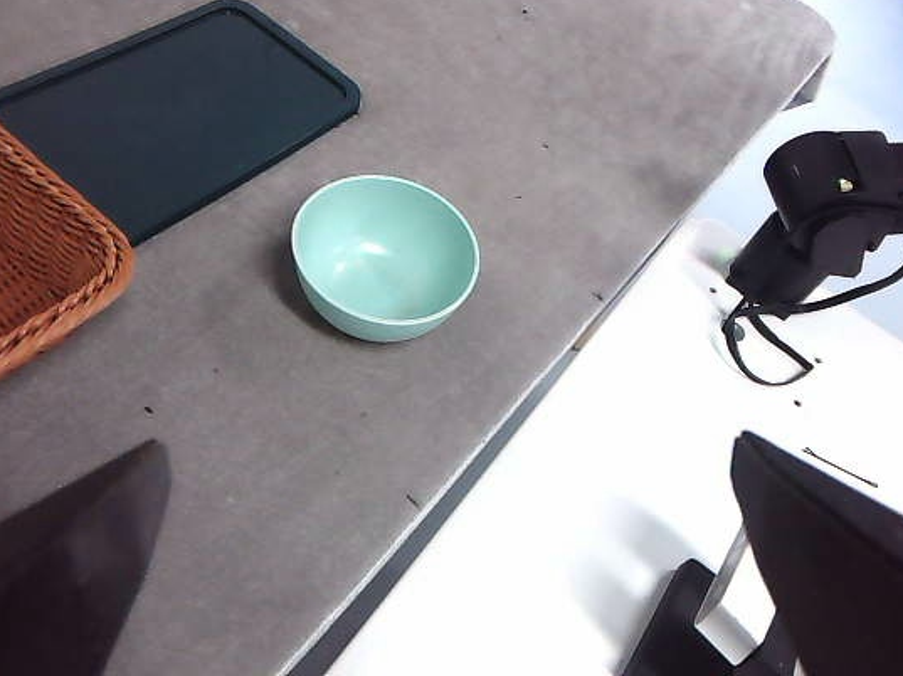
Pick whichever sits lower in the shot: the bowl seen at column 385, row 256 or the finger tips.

the finger tips

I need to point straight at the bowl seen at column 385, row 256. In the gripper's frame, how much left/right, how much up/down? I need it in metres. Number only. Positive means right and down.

(-0.049, 0.106)

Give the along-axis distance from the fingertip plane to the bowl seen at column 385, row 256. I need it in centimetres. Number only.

40.3

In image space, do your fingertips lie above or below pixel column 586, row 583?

above

